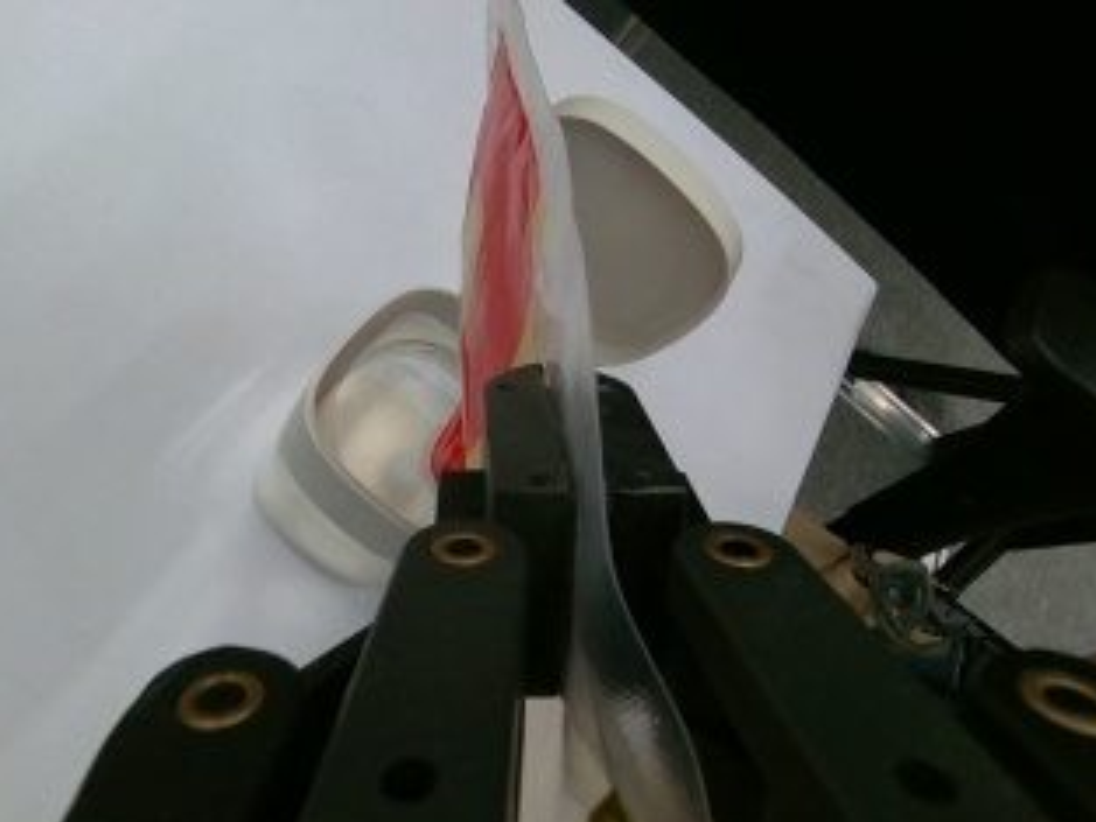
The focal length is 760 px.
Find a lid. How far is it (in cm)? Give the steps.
Pixel: (660, 229)
Edges: (638, 116), (675, 337)
Apparent size = sqrt((675 - 638)**2 + (337 - 116)**2) = 224 px
True size ~ 6.2 cm
Distance = focal length * true size / apparent size = 760 * 6.2 / 224 = 21.0 cm
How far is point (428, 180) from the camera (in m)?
0.381
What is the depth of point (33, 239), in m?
0.298
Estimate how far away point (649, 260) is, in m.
0.209
